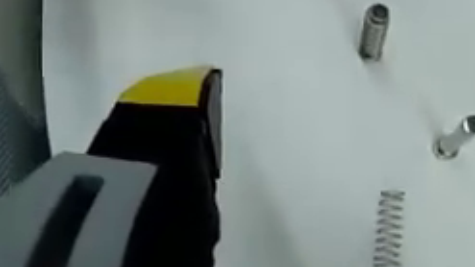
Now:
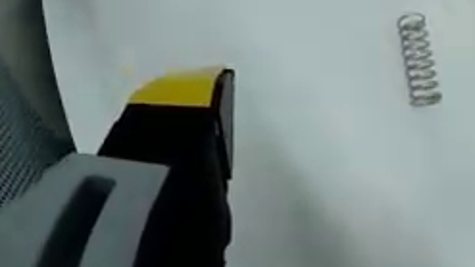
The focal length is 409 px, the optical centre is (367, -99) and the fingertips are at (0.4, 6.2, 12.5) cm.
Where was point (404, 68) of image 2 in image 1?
[376, 228]
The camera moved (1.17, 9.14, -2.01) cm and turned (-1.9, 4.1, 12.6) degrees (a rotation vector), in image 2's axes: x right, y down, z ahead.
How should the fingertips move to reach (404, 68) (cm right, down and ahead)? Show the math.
Match in image 1: (376, 228)
Lens distortion: too large to triangulate
Depth by eye ≈ 21.0 cm
Right of the camera ≈ 2.1 cm
Down from the camera ≈ 9.2 cm
From the fingertips = (right, down, depth) - fingertips = (2.1, 9.2, 21.0) - (0.4, 6.2, 12.5) = (1.7, 3.0, 8.5) cm
If I closed now, would that point be between the fingertips? no
